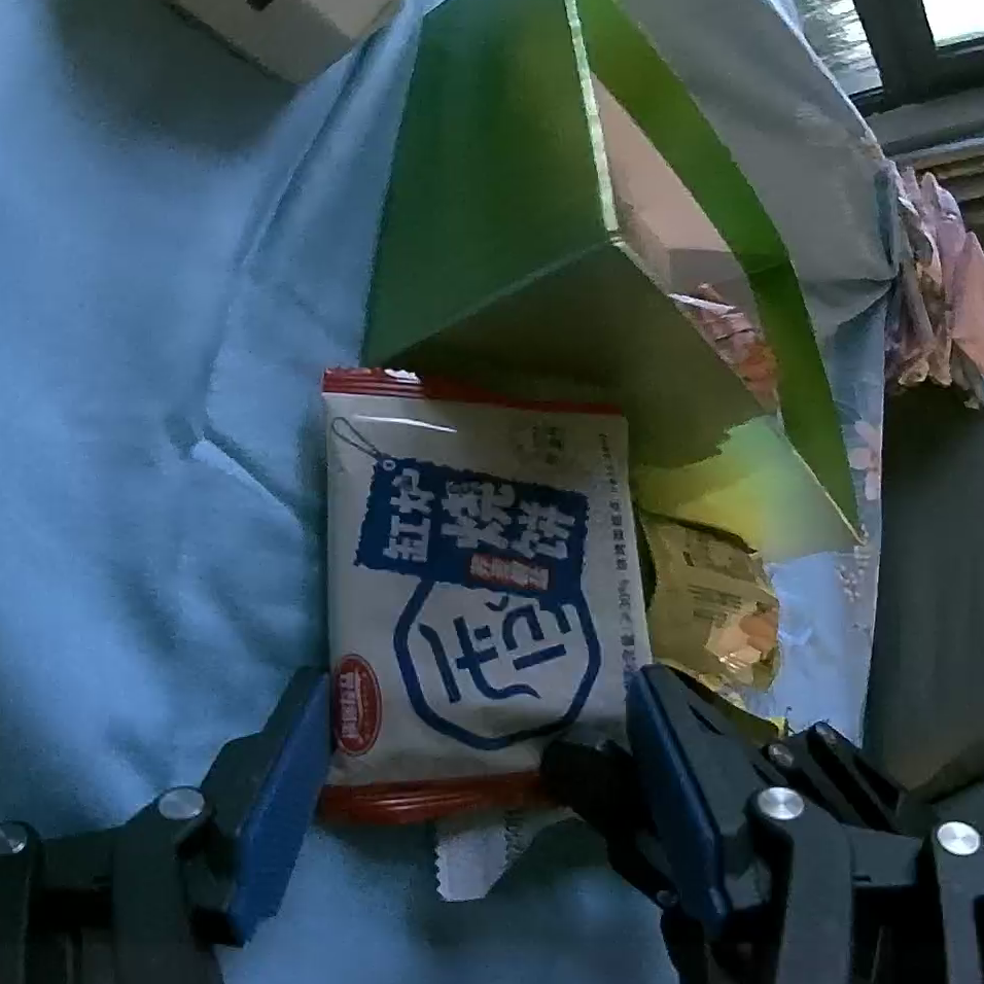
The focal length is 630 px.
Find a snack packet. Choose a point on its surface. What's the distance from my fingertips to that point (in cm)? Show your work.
Where the fingertips would meet: pixel (491, 688), depth ≈ 13.1 cm
Snack packet: pixel (487, 598), depth ≈ 13.4 cm
Forward = object depth - fingertip depth = 13.4 - 13.1 = 0.3 cm
Right of the fingertips ≈ -0.1 cm
Down from the fingertips ≈ -1.9 cm
Straight-line distance = sqrt(forward^2 + right^2 + down^2) = sqrt(0.3^2 + (-0.1)^2 + (-1.9)^2) = 1.9 cm
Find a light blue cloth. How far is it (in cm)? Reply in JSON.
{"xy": [18, 278], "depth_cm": 8.6}
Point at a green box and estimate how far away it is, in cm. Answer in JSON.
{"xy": [521, 278], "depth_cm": 13.7}
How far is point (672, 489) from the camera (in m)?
0.244
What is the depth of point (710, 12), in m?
0.387
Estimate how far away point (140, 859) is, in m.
0.061
